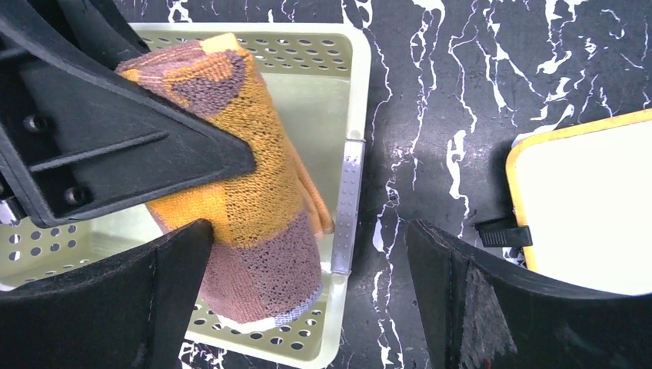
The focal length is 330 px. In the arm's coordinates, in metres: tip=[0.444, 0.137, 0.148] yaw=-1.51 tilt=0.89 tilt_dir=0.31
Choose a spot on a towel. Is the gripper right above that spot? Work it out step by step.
Towel: pixel (264, 207)
Going straight down, the gripper lands at: (327, 217)
Offset right in the image ≈ -0.017 m
Offset up in the image ≈ 0.008 m
Image right, in the arm's axes = (cos(yaw), sin(yaw)) = (cos(-1.51), sin(-1.51)) = (0.061, -0.998)
Image up, in the arm's axes = (-sin(yaw), cos(yaw)) = (0.998, 0.061)
Move = offset right · image right + offset up · image up = -0.017 · (0.061, -0.998) + 0.008 · (0.998, 0.061) = (0.007, 0.017) m
Target = tip + move = (0.444, 0.137) + (0.007, 0.017) = (0.451, 0.154) m
Distance to move = √(0.007² + 0.017²) = 0.018 m
Lined up (within 0.02 m)? 0.018 < 0.02, so yes
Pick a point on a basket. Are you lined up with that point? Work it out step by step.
Basket: pixel (313, 57)
Going straight down, the gripper lands at: (327, 217)
Offset right in the image ≈ -0.024 m
Offset up in the image ≈ 0.107 m
Image right, in the arm's axes = (cos(yaw), sin(yaw)) = (cos(-1.51), sin(-1.51)) = (0.061, -0.998)
Image up, in the arm's axes = (-sin(yaw), cos(yaw)) = (0.998, 0.061)
Move = offset right · image right + offset up · image up = -0.024 · (0.061, -0.998) + 0.107 · (0.998, 0.061) = (0.105, 0.030) m
Target = tip + move = (0.444, 0.137) + (0.105, 0.030) = (0.549, 0.167) m
Distance to move = √(0.105² + 0.030²) = 0.109 m
Lined up (within 0.02 m)? 0.109 ≥ 0.02, so no
